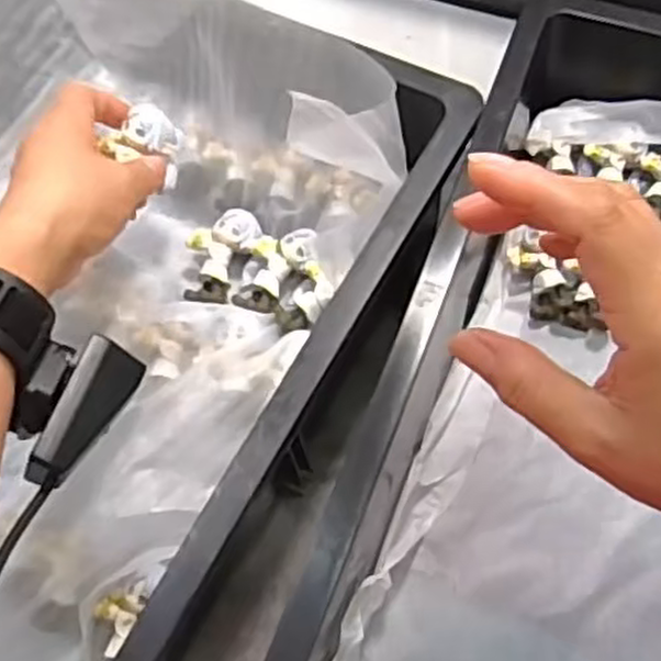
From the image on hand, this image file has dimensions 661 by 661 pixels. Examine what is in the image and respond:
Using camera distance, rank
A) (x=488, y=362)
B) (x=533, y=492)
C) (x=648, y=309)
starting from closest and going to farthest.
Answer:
(x=648, y=309), (x=488, y=362), (x=533, y=492)

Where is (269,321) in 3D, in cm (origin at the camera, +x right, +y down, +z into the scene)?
(-3.2, -0.2, 46.7)

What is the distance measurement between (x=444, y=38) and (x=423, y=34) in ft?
0.05

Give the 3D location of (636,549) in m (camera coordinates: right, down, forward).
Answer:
(0.167, 0.119, 0.394)

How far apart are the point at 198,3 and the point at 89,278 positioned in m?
0.16

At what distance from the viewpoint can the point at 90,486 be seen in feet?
1.31

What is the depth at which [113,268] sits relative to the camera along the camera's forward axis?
1.562ft

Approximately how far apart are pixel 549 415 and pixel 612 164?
297mm

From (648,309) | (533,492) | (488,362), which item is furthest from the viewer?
(533,492)

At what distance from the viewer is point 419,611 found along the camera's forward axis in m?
0.39

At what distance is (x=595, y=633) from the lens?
37.2 centimetres

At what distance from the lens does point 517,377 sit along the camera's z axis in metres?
0.25

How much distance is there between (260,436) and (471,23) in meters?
0.39

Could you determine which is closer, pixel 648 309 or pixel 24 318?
pixel 648 309

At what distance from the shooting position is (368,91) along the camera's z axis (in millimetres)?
447

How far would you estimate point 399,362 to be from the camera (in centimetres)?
36.5

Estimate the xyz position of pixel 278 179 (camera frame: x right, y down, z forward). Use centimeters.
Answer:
(-2.8, -8.9, 51.1)

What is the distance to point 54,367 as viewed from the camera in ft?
1.19

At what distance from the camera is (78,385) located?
36.5 centimetres

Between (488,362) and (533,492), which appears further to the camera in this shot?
(533,492)

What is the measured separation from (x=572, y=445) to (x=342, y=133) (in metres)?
0.24

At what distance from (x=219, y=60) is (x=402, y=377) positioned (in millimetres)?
212
